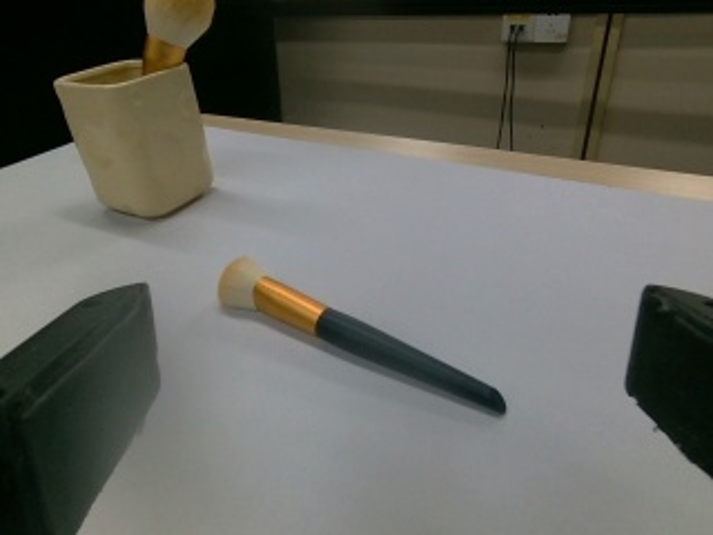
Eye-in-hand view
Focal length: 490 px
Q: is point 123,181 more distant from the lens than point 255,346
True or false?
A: True.
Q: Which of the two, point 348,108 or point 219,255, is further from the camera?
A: Point 348,108.
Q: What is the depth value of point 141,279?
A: 32.0 cm.
